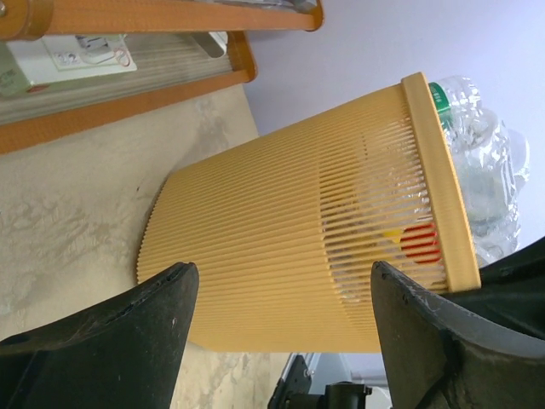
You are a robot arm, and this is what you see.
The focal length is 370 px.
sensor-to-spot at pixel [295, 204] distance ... 29.4 cm
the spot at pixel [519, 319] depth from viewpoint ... 22.6 cm
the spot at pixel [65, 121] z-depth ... 32.1 cm
